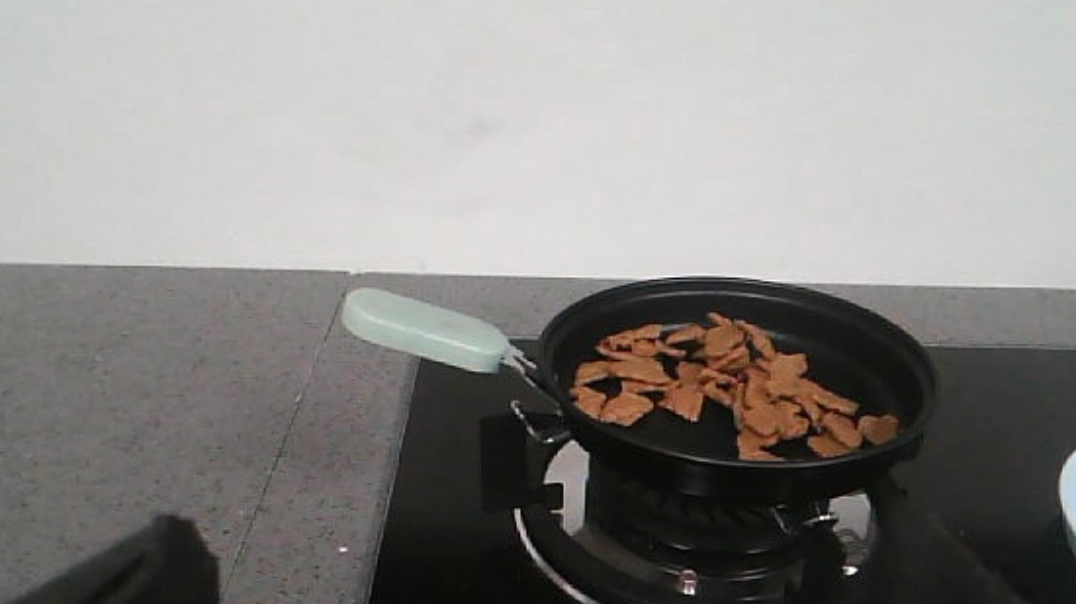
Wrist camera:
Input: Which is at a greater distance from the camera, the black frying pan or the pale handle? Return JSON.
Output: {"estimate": "black frying pan"}
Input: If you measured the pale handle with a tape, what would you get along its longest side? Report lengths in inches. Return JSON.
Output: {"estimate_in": 2.7}
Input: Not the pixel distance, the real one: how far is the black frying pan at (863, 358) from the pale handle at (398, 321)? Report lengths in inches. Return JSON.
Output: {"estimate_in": 8.5}
